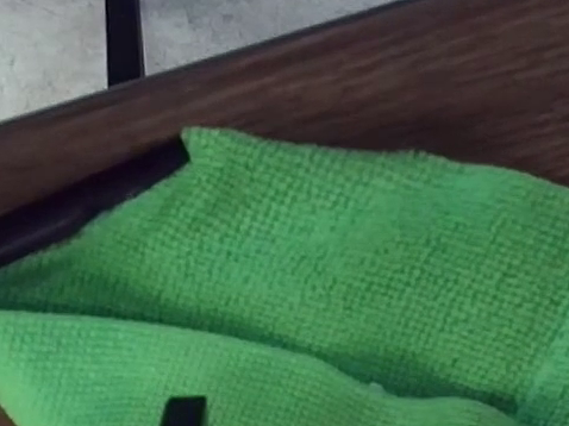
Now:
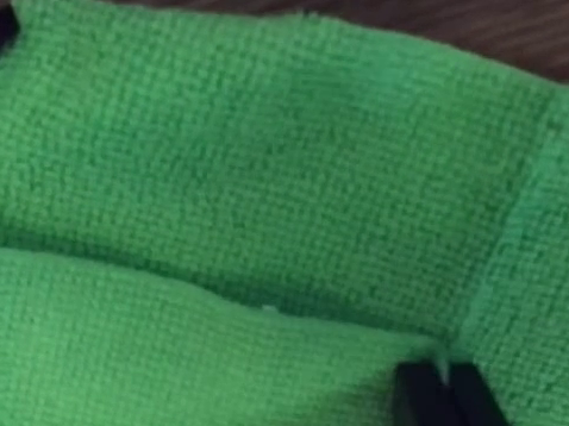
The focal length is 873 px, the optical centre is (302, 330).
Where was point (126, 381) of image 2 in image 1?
[255, 423]
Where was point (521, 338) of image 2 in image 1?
out of view
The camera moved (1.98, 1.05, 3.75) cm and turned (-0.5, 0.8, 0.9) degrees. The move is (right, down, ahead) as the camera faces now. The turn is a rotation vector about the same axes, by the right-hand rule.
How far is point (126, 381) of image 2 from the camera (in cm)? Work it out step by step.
In image 1: (255, 423)
Lens distortion: small
Without the rotation = (255, 423) rotated by (0.5, -0.8, -0.9) degrees = (244, 416)
Shift in x = 244 - 126 = 118 px
Pixels from centre = 244 - 302 = -58 px
Depth = (focal length × move right - pixels from centre × move ahead) / shift = (873 × 1.98 - (-58) × 3.75) / 118 = (1728.54 - (-217.5)) / 118 = 1946.04 / 118 = 16.5 cm
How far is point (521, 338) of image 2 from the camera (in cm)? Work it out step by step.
In image 1: out of view, so can't triangulate
Depth ≈ 16.5 cm
